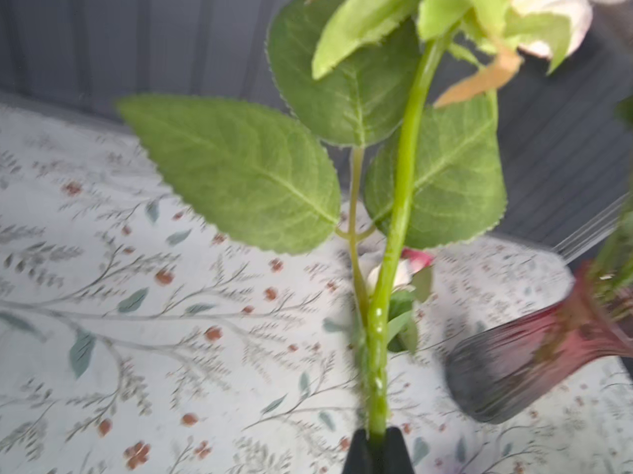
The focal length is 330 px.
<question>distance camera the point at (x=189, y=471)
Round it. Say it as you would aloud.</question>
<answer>twenty-eight centimetres</answer>
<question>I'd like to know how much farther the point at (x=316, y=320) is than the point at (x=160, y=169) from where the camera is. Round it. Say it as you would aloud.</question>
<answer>thirty-two centimetres</answer>
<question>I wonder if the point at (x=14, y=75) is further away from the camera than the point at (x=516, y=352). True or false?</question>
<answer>true</answer>
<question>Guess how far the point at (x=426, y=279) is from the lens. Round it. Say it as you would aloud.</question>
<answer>forty-five centimetres</answer>
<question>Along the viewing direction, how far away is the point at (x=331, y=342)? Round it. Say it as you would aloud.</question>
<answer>thirty-nine centimetres</answer>
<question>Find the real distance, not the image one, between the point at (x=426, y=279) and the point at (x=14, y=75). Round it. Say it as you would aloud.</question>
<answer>fifty-four centimetres</answer>
